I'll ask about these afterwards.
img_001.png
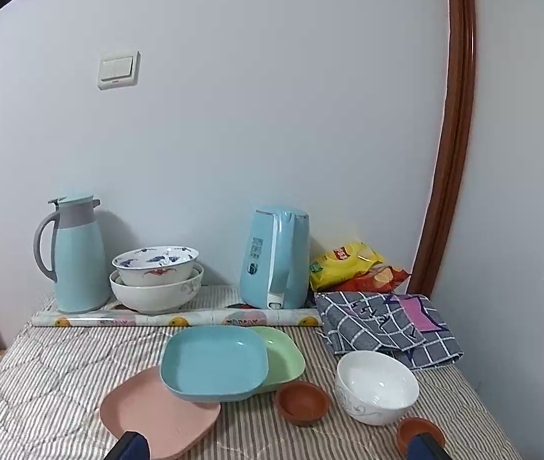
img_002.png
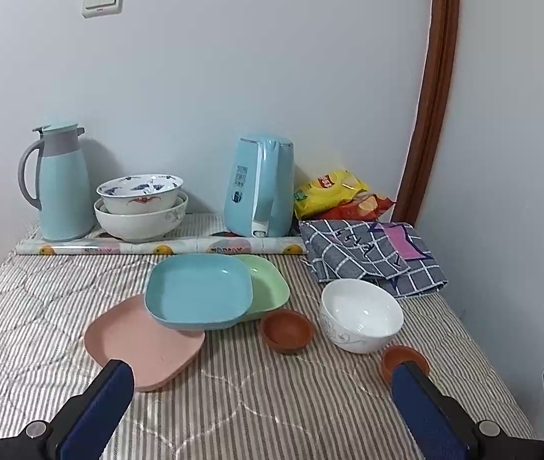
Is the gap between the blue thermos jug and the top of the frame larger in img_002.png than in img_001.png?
No.

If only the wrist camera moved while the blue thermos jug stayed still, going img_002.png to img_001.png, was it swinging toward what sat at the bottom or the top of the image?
The top.

